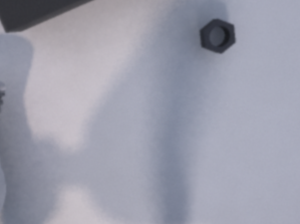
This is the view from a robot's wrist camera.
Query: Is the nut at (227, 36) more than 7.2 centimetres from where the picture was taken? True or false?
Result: True
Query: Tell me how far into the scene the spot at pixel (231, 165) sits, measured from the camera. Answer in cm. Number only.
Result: 15.3
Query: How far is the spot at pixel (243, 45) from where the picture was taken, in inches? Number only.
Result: 5.7
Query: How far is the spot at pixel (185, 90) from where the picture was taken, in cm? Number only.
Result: 14.5
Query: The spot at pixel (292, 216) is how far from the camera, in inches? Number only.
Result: 6.3
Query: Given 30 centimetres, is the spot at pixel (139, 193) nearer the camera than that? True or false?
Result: True
